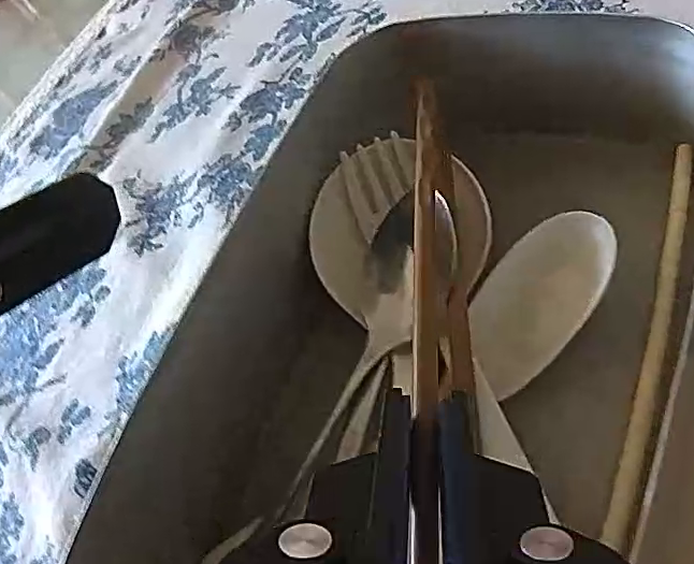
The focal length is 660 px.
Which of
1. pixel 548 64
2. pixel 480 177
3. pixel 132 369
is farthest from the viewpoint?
pixel 132 369

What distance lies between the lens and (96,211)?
132 millimetres

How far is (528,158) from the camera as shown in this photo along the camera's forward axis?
0.216m

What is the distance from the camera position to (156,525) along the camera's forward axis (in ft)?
0.531

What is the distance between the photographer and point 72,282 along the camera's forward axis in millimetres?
297

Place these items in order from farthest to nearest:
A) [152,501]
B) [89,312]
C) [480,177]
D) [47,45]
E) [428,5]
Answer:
[47,45] → [428,5] → [89,312] → [480,177] → [152,501]

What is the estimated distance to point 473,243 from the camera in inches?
7.38

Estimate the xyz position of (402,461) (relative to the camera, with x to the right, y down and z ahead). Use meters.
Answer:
(0.008, 0.028, 0.100)

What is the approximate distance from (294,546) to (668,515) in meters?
0.107

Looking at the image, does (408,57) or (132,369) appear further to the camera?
(132,369)

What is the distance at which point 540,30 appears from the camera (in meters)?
0.183

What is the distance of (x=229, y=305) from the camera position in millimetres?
181

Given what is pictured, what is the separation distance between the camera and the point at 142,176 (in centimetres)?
32.1

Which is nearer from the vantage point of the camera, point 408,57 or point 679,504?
point 679,504

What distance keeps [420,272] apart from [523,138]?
10.0cm

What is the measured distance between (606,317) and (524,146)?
7.2cm

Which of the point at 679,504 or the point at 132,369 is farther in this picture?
the point at 132,369

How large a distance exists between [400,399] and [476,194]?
0.309ft

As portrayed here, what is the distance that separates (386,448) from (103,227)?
76 millimetres

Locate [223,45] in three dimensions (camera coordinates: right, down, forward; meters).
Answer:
(-0.074, -0.136, 0.364)

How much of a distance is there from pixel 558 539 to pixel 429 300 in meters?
0.068

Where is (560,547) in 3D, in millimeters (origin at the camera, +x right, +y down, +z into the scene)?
(27, 35, 78)

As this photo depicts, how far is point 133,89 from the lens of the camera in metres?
0.373
